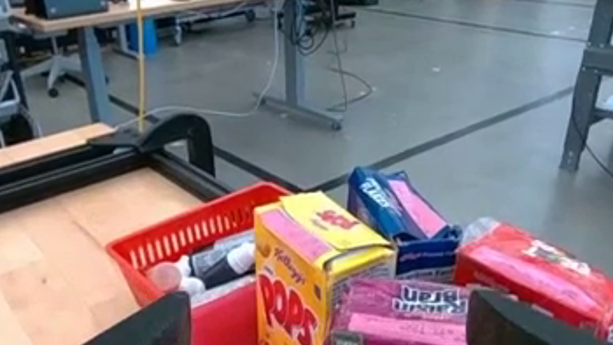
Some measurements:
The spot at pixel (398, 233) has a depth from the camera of 28.2 cm.
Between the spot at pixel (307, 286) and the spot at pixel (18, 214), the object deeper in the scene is the spot at pixel (18, 214).
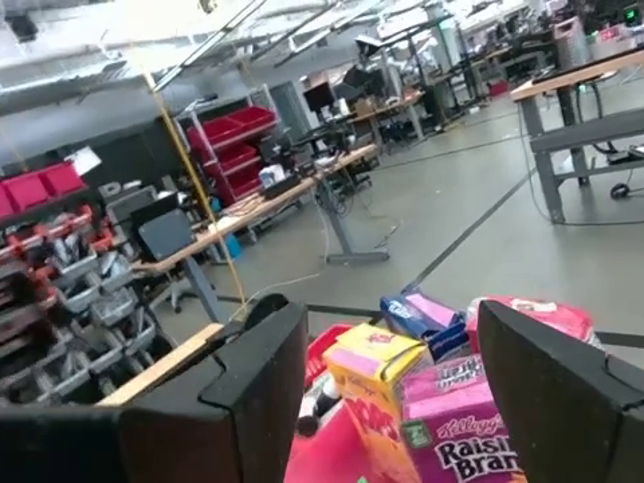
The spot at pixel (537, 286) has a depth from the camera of 198.1 cm.
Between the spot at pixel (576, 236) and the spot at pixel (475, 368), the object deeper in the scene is the spot at pixel (576, 236).
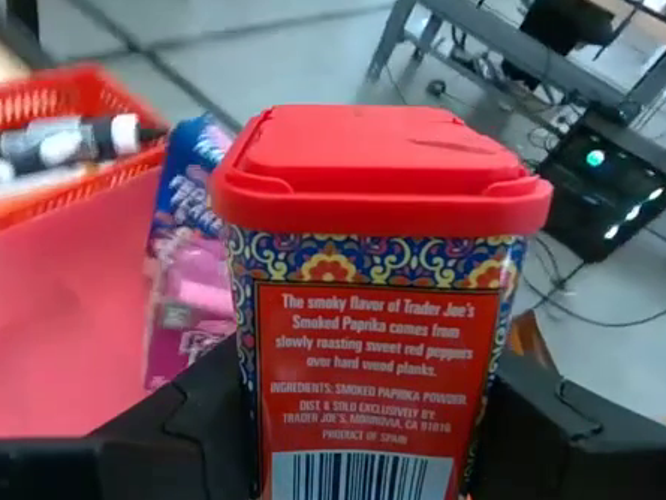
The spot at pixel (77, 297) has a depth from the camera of 30.6 cm.
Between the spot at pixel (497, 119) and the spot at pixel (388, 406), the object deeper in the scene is the spot at pixel (497, 119).
